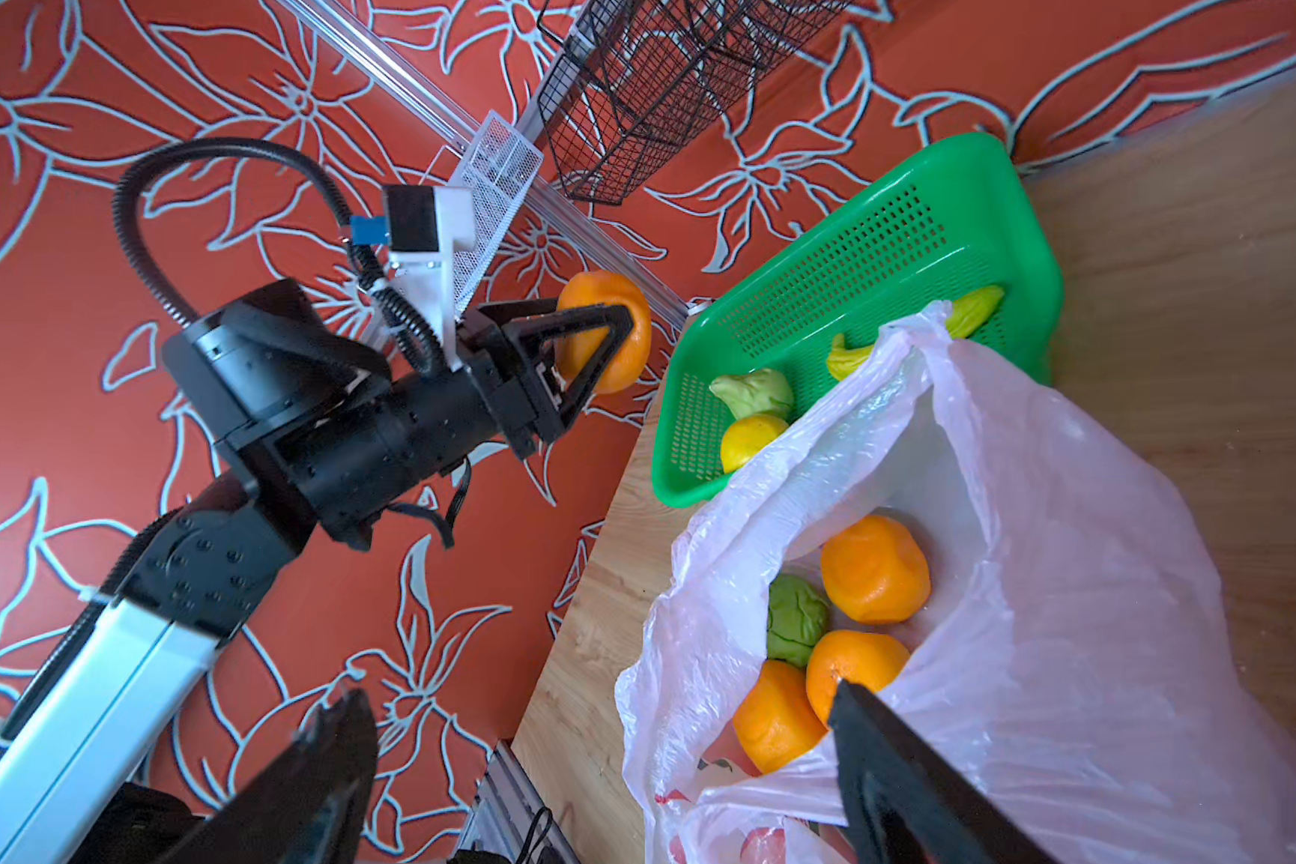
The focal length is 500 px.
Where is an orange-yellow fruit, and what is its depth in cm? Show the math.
Pixel: (874, 563)
Endpoints: (831, 600), (919, 548)
Span in pixels = √((919 − 831)² + (600 − 548)²) = 102 px
True span ≈ 7.0 cm
Distance = focal length × true span / span in pixels = 500 × 7.0 / 102 = 34.3 cm
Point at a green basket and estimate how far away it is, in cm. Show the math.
Pixel: (939, 233)
Endpoints: (667, 374), (1046, 243)
Span in pixels = √((1046 − 667)² + (374 − 243)²) = 401 px
True span ≈ 38.9 cm
Distance = focal length × true span / span in pixels = 500 × 38.9 / 401 = 48.5 cm
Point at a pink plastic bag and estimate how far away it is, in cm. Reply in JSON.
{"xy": [1069, 686], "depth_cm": 14.5}
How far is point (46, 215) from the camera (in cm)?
54.8
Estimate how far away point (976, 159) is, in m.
0.405
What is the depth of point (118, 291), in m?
0.574
